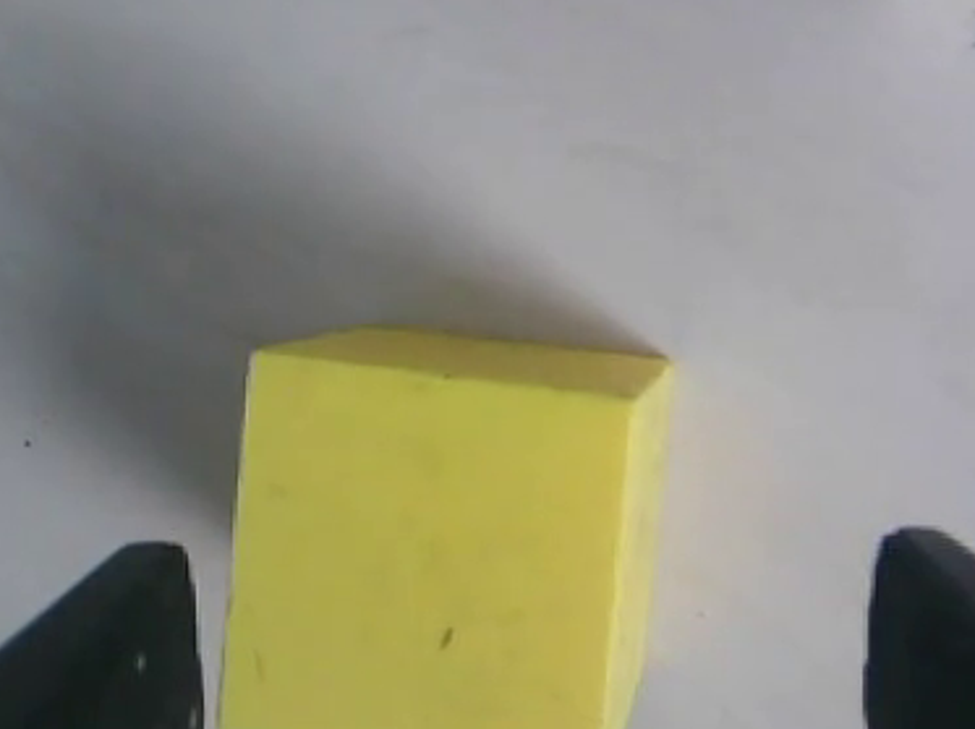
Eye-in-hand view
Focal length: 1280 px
(1) How far forward along the approach axis does the yellow cube sit relative to the gripper's fingertips?
Solution: ~6.3cm
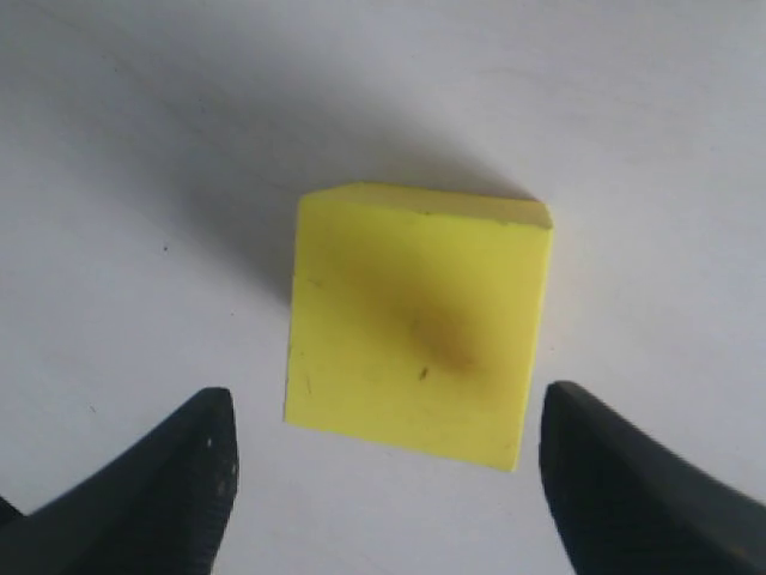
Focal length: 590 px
(2) How far forward along the approach axis does the yellow cube sit relative to the gripper's fingertips?
Solution: ~2.8cm
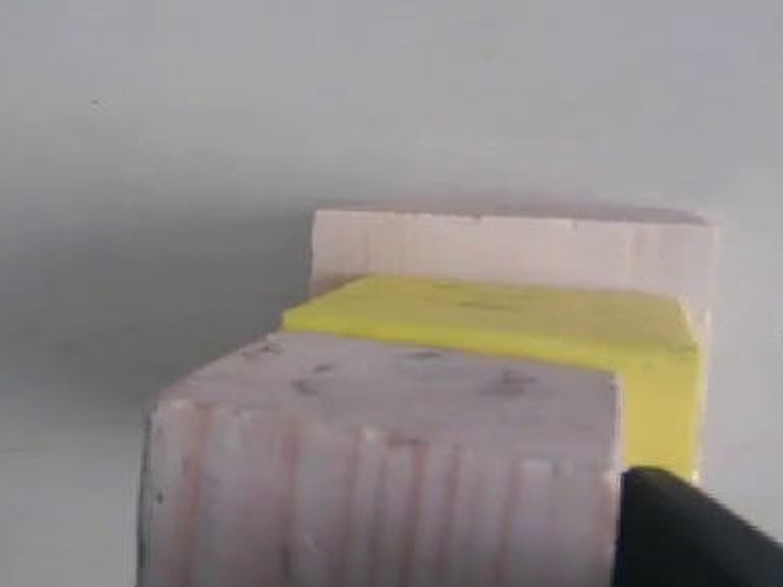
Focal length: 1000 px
(3) How far forward along the approach axis does the yellow cube sit relative to the gripper's fingertips?
Solution: ~3.7cm
